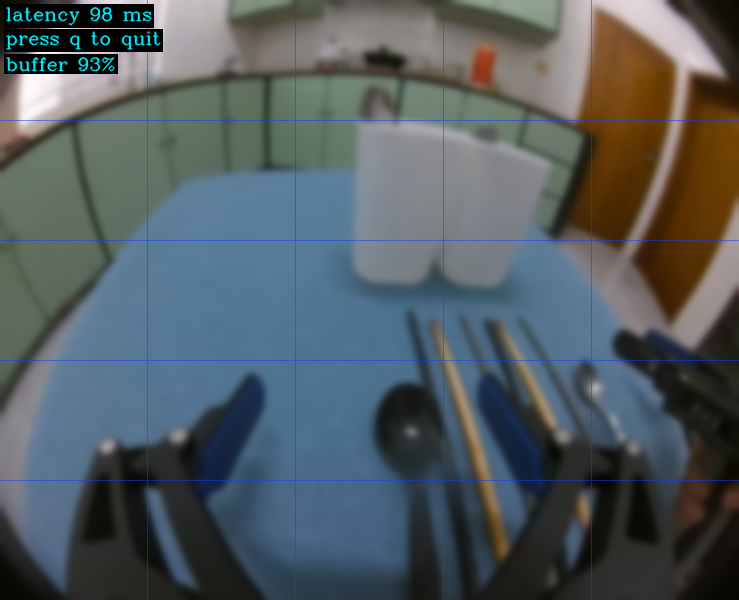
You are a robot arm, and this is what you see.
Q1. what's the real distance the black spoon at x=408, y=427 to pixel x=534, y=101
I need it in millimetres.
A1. 2345

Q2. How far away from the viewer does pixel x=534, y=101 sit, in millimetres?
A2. 1437

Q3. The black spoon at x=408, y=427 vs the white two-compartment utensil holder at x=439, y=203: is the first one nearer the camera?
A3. Yes.

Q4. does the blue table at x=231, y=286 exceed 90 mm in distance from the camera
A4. Yes.

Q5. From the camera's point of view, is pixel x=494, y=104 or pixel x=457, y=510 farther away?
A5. pixel x=494, y=104

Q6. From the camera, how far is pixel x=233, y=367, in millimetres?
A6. 158

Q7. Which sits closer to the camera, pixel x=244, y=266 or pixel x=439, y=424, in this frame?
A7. pixel x=439, y=424

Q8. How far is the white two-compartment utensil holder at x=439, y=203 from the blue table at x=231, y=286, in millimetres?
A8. 172

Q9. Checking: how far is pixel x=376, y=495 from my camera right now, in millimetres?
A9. 115

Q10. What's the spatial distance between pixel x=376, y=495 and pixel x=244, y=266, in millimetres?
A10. 205

